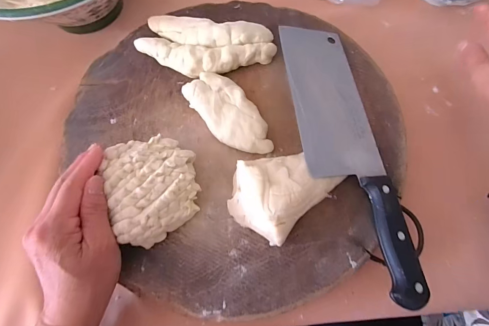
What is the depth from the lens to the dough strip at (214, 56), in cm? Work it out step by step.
Opposite edges: (134, 44), (277, 52)
Real span across the line of sight ≈ 16.0 cm
Apparent span = √((277 - 134)² + (52 - 44)²) = 143 px
Focal length ≈ 290 px
Distance = focal length × real span / apparent span = 290 × 16.0 / 143 = 32.4 cm
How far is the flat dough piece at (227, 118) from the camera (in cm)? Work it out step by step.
Opposite edges: (200, 72), (267, 153)
Real span across the line of sight ≈ 10.9 cm
Apparent span = √((267 - 200)² + (153 - 72)²) = 105 px
Distance = focal length × real span / apparent span = 290 × 10.9 / 105 = 30.1 cm
